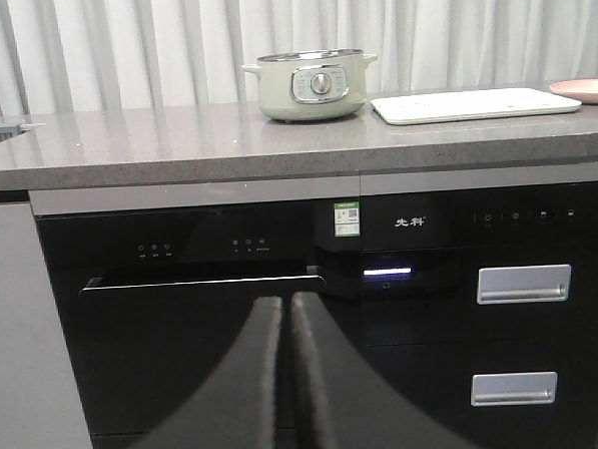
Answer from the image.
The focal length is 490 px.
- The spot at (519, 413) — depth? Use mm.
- around 1057 millimetres
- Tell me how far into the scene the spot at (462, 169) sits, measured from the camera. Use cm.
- around 85.2 centimetres
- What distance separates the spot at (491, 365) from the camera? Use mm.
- around 1010 millimetres
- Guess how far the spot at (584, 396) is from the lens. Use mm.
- around 1038 millimetres
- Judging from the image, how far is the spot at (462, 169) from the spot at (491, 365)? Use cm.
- around 41.4 centimetres
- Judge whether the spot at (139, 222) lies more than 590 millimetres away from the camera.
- yes
